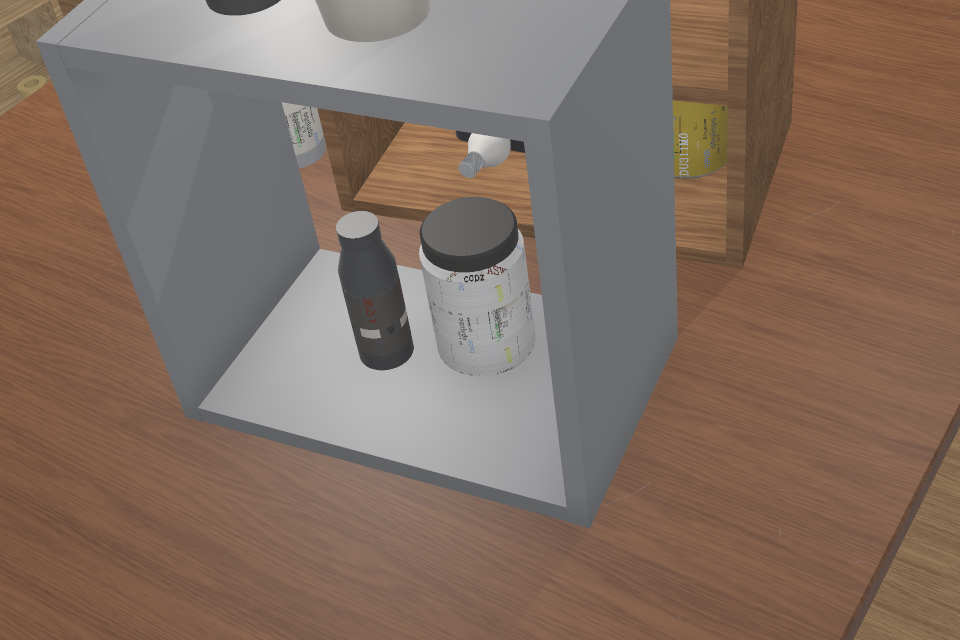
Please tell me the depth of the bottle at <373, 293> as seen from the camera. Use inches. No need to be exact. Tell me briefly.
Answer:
I'd say 37 inches.
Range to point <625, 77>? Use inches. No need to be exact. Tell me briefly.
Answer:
Roughly 30 inches from the viewpoint.
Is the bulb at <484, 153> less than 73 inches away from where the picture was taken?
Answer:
yep
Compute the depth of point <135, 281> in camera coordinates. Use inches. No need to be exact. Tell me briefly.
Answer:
About 36 inches from the camera.
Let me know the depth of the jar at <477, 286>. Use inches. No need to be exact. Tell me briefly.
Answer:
Its depth is about 36 inches.
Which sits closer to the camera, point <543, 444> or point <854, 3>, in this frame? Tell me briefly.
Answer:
Looks like point <543, 444>.
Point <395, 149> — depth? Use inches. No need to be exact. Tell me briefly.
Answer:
It's about 47 inches away.
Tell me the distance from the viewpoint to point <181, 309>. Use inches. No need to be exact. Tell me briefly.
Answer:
Estimated at 37 inches.
